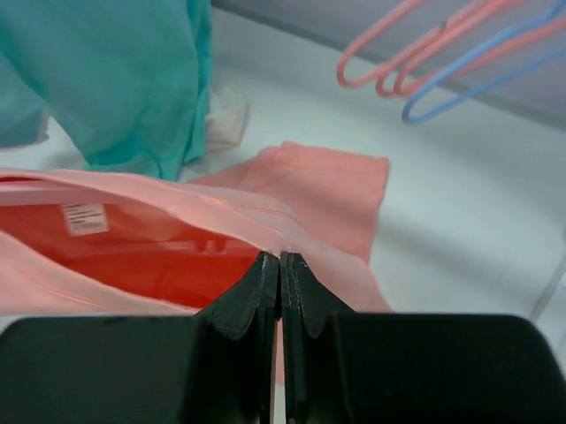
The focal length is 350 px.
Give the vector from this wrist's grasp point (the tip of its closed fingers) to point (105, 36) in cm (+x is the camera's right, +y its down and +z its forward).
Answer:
(-19.9, -21.9, 24.4)

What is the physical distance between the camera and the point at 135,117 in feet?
1.626

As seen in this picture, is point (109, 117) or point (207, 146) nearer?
point (109, 117)

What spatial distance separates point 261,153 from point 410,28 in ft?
0.993

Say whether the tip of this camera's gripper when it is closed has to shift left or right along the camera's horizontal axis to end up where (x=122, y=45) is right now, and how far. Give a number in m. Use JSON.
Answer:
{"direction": "left", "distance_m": 0.191}

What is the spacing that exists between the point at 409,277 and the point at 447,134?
9.13 inches

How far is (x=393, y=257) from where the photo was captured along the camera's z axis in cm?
46.7

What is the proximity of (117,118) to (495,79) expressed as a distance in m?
0.547

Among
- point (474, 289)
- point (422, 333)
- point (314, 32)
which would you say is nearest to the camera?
point (422, 333)

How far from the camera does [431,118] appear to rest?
1.777 feet

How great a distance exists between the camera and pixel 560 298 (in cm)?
40.5

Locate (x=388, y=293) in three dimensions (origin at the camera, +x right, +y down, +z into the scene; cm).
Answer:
(14.1, 10.8, 45.0)

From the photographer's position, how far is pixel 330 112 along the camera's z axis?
0.568 meters

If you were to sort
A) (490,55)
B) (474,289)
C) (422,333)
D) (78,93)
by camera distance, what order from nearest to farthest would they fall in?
1. (422,333)
2. (78,93)
3. (474,289)
4. (490,55)

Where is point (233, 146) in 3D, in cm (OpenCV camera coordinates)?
(-7.4, -10.4, 56.3)

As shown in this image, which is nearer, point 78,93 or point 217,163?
point 78,93

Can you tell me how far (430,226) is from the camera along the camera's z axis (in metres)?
0.476

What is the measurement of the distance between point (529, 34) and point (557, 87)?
3.93 inches

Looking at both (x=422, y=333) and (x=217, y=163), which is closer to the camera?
(x=422, y=333)

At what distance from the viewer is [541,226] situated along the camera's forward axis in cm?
45.8

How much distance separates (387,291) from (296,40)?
47.3 centimetres

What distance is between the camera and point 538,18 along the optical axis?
0.420 metres

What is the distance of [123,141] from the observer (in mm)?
507

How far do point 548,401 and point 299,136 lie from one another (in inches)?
21.52

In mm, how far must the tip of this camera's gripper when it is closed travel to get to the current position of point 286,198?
369

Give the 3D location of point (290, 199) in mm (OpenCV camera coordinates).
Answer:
(16, -17, 514)

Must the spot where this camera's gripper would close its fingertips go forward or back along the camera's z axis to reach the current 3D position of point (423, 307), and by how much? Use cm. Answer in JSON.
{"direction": "forward", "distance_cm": 28.9}
